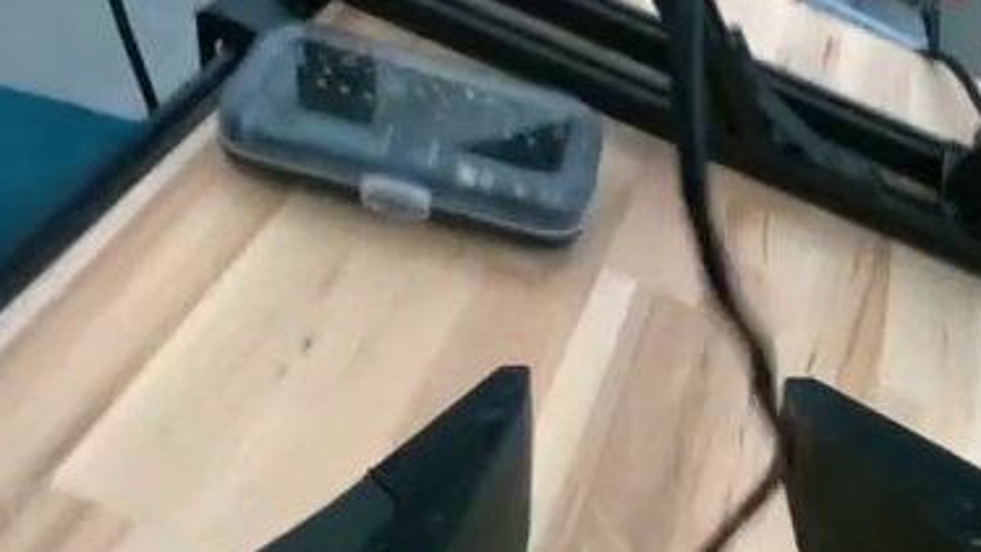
- approx. length of the grey plastic case seen at (401, 158): 156 millimetres
